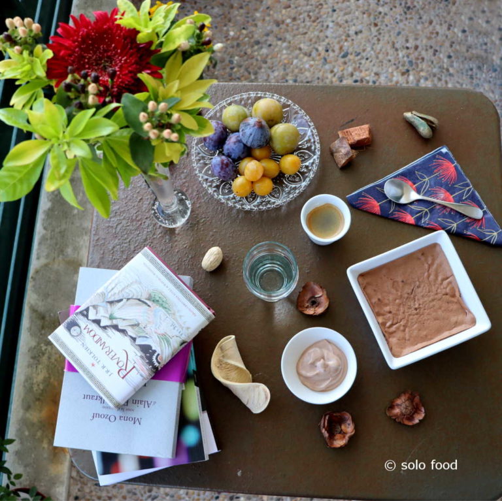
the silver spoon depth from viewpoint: 0.893 metres.
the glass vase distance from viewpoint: 0.865 metres.
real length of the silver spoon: 0.128 metres.
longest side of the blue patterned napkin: 0.195 metres.
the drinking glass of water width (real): 0.068 metres.
